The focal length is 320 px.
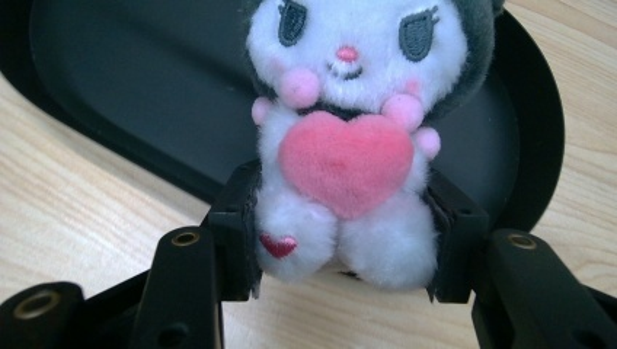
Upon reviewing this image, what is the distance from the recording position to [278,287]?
16.4cm

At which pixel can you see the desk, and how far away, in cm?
(73,211), 16.6 cm

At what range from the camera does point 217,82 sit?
0.175 meters

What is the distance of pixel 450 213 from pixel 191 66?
0.519 feet

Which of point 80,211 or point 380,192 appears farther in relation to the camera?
point 80,211

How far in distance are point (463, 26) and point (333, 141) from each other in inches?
1.46

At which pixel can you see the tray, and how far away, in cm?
(131, 73), 17.5 cm

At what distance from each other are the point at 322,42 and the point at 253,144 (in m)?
0.111

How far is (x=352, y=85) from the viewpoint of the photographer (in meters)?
0.067

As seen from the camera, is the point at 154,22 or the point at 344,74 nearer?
the point at 344,74

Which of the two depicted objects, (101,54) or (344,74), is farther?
(101,54)

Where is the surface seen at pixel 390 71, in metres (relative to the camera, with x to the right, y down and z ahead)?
(0.017, -0.021, 0.065)

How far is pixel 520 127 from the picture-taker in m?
0.173

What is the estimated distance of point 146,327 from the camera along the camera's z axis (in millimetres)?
46

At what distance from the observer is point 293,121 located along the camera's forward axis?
0.070 m

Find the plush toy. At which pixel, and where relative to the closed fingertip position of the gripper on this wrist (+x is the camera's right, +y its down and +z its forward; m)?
[348,138], offset (-0.001, -0.013, -0.050)

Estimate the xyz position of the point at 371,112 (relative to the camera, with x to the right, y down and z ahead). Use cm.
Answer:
(1.4, -1.3, 6.8)

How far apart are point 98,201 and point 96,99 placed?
0.056m

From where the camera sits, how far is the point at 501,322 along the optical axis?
0.062m

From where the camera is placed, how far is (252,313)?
0.162 m
